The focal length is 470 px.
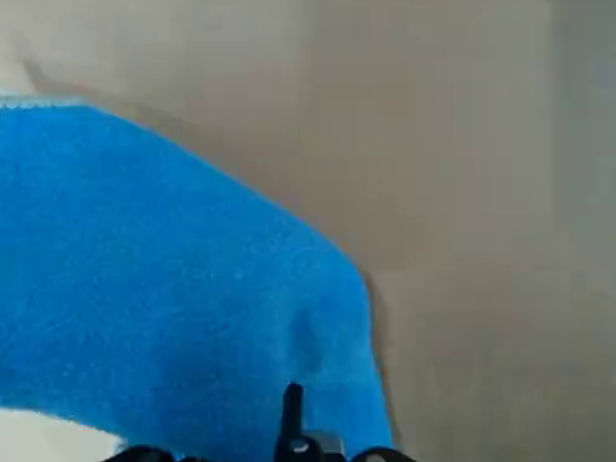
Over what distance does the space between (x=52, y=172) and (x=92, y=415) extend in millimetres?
76

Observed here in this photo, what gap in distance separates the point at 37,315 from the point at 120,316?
25 mm

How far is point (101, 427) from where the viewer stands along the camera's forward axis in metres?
0.142

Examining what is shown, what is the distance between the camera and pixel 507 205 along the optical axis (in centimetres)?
16.1

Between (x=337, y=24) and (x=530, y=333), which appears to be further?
(x=530, y=333)

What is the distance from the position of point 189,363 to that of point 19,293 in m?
0.059

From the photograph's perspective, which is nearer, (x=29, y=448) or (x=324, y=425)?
(x=324, y=425)

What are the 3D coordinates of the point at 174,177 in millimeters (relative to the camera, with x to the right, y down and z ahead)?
(-42, -17, 148)

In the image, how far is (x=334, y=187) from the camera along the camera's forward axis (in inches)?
6.18

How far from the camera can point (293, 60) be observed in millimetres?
144

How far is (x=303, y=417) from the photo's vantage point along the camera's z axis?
137mm

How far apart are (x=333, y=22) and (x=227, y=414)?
11.6 cm

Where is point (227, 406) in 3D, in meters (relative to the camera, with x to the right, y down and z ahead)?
(-0.022, 0.048, 0.124)

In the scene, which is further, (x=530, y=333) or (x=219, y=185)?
(x=530, y=333)

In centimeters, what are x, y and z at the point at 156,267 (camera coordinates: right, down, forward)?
(-4.7, 1.1, 14.4)

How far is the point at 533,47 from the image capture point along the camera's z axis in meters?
0.145

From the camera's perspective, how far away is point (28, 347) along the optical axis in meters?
0.144

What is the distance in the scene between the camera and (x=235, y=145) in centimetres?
15.1

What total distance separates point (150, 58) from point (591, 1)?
0.434 ft

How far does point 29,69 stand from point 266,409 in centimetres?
12.4

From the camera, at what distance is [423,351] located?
0.179 metres
